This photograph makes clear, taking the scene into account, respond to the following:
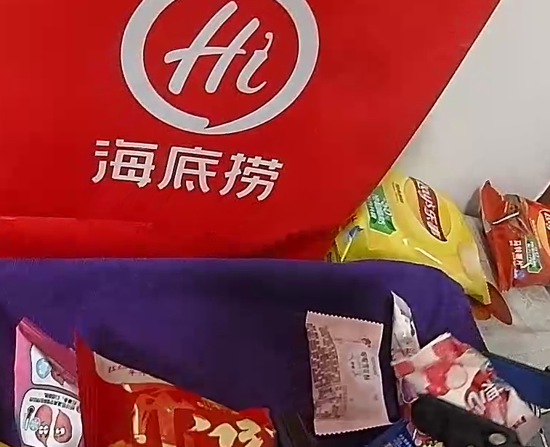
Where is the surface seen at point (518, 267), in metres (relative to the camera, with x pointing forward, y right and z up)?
(0.447, 0.275, -0.036)

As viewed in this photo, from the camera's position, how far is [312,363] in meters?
0.263

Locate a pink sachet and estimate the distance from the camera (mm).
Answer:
(345,373), 254 mm

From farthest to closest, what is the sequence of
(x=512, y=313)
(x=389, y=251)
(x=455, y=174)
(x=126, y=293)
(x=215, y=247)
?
(x=455, y=174)
(x=512, y=313)
(x=389, y=251)
(x=215, y=247)
(x=126, y=293)

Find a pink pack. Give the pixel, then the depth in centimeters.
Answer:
[45, 388], 13.2 centimeters

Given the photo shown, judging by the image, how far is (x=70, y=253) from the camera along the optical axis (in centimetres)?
23.2

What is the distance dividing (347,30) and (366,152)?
75mm

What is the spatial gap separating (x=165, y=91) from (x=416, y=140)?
0.992 ft

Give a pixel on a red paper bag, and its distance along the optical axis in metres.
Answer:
(205,61), 0.181 metres

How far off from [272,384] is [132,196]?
132 millimetres

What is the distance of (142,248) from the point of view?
9.73 inches

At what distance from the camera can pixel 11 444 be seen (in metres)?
0.161

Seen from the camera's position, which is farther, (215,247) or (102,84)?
(215,247)

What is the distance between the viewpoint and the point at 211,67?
0.604 feet

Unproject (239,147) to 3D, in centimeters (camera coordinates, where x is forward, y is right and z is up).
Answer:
(21.9, -1.7, 3.8)

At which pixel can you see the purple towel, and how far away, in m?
(205, 315), 0.256 m

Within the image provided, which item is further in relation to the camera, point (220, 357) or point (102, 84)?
point (220, 357)

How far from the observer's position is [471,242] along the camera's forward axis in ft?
1.333

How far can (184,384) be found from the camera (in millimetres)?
228

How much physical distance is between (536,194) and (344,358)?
496mm

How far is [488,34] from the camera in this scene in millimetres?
351
